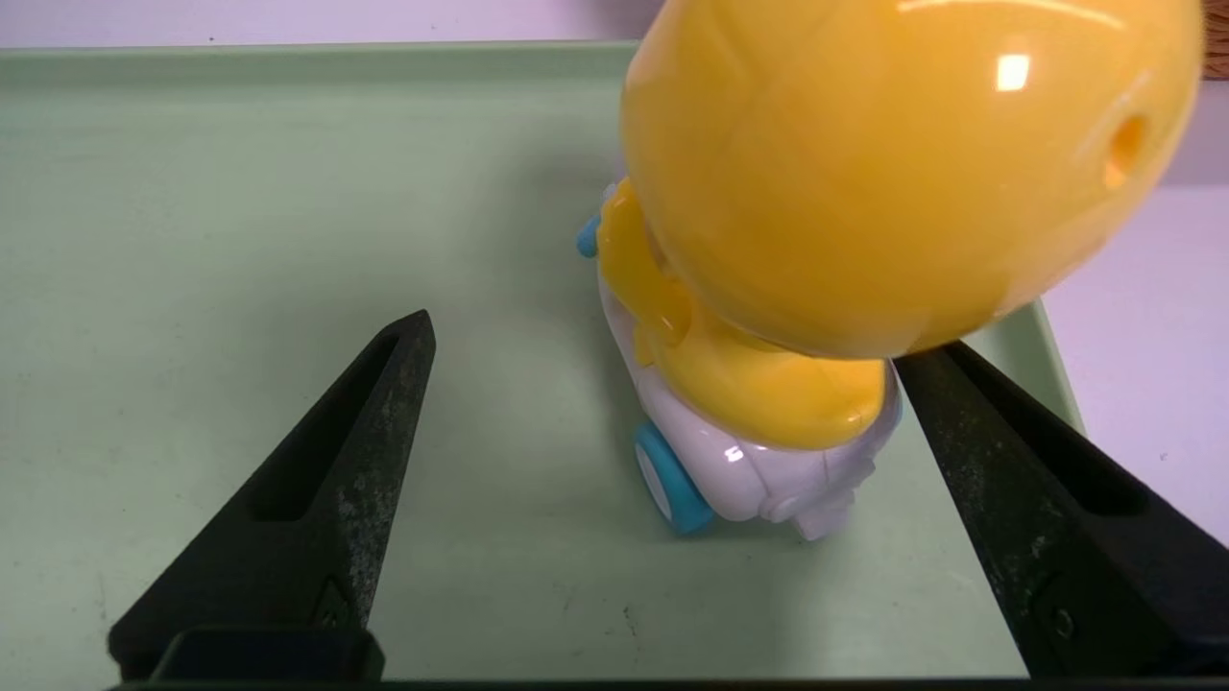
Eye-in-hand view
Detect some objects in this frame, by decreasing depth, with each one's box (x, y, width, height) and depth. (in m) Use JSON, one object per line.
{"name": "green tray", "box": [0, 44, 1024, 645], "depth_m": 0.160}
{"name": "yellow toy car", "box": [579, 0, 623, 538], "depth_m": 0.053}

